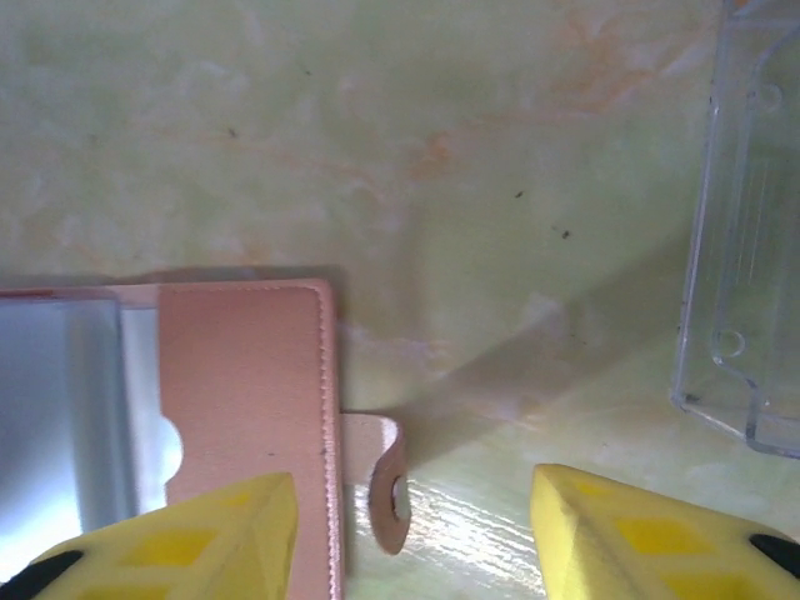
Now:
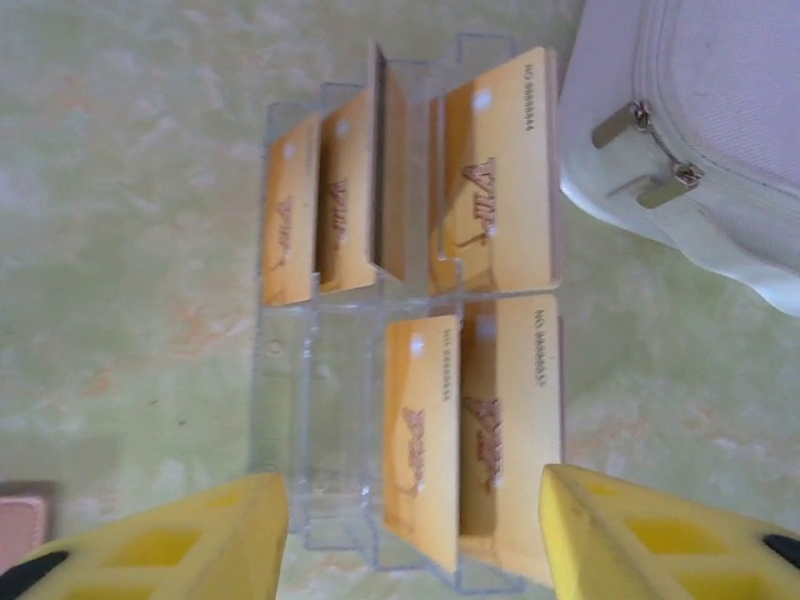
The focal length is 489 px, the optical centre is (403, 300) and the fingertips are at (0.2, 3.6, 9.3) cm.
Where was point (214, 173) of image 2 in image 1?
out of view
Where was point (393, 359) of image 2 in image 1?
out of view
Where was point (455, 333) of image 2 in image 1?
out of view
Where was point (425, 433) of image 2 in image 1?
out of view
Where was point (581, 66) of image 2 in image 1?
out of view
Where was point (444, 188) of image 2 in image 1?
out of view
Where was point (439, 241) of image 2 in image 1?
out of view
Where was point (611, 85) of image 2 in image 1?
out of view
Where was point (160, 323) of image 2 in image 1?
[539, 52]
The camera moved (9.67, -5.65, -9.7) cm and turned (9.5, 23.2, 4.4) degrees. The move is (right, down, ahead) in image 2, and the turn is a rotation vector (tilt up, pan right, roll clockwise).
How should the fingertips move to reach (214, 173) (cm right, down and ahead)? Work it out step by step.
Match in image 1: out of view, so can't triangulate
Depth by eye ≈ 25.6 cm
Right of the camera = (x - centre x) × depth / focal length = (214 - 403) × 25.6 / 489 = -9.9 cm
Down from the camera = (y - centre y) × depth / focal length = (173 - 300) × 25.6 / 489 = -6.6 cm
From the fingertips = (right, down, depth) - fingertips = (-9.9, -6.6, 25.6) - (0.2, 3.6, 9.3) = (-10.1, -10.2, 16.3) cm
Between the fingers? no
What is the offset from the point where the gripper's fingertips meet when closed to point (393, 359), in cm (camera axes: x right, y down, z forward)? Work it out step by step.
Match in image 1: out of view, so can't triangulate
Depth by eye ≈ 20.8 cm
Right of the camera = (x - centre x) × depth / focal length = (393 - 403) × 20.8 / 489 = -0.4 cm
Down from the camera = (y - centre y) × depth / focal length = (359 - 300) × 20.8 / 489 = 2.5 cm
From the fingertips = (right, down, depth) - fingertips = (-0.4, 2.5, 20.8) - (0.2, 3.6, 9.3) = (-0.6, -1.1, 11.5) cm
Between the fingers? no
